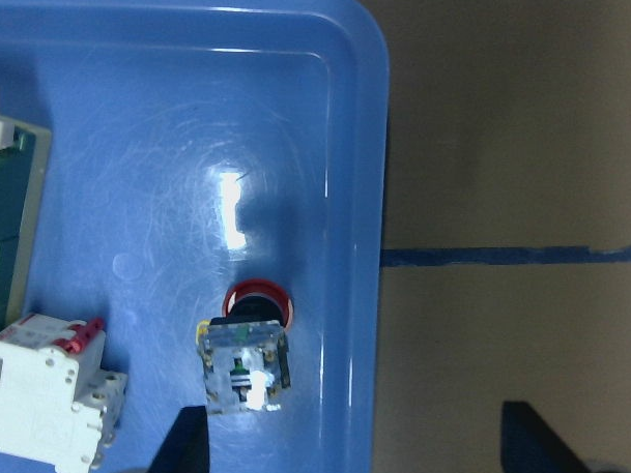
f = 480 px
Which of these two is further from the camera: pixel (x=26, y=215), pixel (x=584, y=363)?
pixel (x=584, y=363)
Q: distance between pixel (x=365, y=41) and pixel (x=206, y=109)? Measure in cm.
8.5 cm
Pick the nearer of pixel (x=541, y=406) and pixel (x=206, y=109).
pixel (x=206, y=109)
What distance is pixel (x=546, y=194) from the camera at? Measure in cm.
26.1 cm
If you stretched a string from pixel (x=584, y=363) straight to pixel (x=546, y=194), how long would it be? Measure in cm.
10.8 cm
